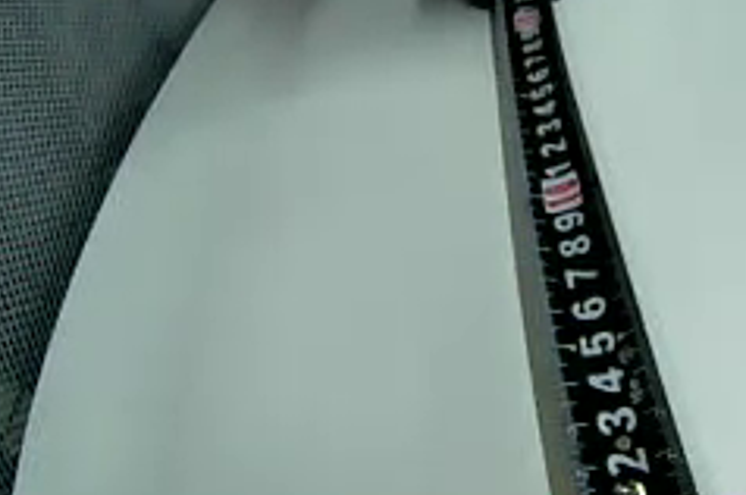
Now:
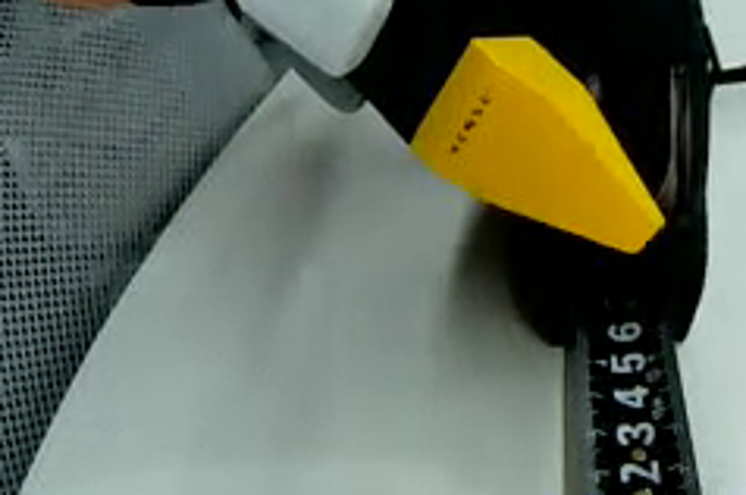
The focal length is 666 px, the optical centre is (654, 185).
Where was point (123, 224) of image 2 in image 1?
[156, 32]
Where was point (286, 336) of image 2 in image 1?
[310, 40]
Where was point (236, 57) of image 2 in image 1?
out of view
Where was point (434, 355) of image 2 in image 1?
[411, 26]
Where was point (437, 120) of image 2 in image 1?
out of view
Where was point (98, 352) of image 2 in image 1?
[162, 89]
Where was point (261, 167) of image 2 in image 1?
out of view
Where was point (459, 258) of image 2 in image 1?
out of view
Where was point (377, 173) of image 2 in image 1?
out of view
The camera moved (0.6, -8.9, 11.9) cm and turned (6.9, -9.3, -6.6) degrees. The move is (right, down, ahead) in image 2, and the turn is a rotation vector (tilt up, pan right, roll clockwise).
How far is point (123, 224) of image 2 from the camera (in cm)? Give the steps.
Match in image 1: (156, 32)
Lens distortion: too large to triangulate
Depth ≈ 20.8 cm
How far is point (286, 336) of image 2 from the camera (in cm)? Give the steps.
Match in image 1: (310, 40)
Lens distortion: too large to triangulate
Depth ≈ 16.9 cm
